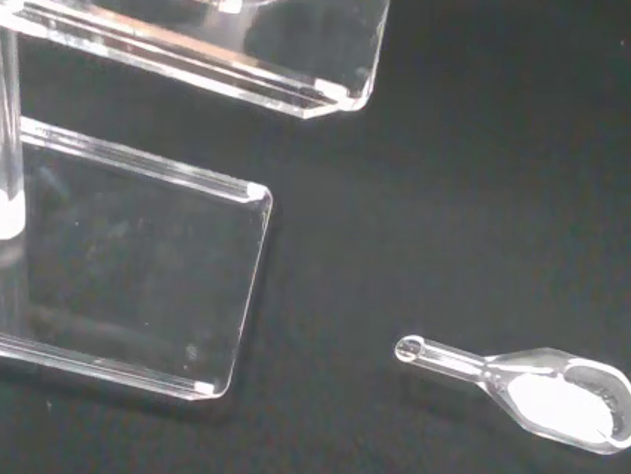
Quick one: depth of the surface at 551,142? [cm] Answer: 44.9 cm.
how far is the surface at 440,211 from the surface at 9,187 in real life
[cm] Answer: 18.8 cm.
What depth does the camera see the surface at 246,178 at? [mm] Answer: 395 mm.
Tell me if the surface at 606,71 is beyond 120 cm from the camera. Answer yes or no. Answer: No.
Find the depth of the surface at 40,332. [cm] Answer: 34.2 cm.
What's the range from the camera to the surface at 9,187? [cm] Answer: 32.3 cm.
